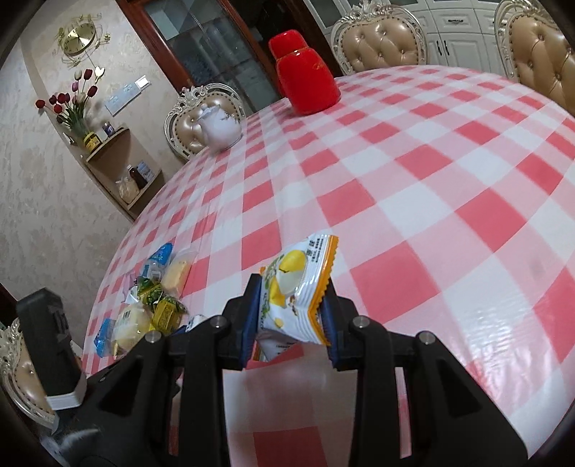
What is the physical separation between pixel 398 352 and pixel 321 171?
26.3 cm

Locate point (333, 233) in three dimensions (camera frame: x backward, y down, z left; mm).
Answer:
(-211, 8, -42)

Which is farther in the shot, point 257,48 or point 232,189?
point 257,48

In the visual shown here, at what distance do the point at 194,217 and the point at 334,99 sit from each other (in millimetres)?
428

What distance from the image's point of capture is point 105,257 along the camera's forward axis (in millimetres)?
785

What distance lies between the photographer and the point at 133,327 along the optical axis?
207mm

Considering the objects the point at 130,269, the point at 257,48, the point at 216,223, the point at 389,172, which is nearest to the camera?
the point at 389,172

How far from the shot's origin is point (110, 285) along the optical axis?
435mm

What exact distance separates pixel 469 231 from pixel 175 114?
55.04 inches

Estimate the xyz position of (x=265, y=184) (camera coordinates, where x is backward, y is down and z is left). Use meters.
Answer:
(-0.353, -0.067, 0.040)

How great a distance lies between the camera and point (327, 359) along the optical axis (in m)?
0.132

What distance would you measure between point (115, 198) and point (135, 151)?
1.070 ft

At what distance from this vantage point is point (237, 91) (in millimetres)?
1394

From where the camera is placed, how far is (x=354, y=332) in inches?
2.90

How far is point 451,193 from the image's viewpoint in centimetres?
16.6

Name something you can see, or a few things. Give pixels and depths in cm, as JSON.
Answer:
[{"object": "wall shelf", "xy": [119, 169], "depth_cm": 90.8}]

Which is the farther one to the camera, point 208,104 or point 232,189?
point 208,104

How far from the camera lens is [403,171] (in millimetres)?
218
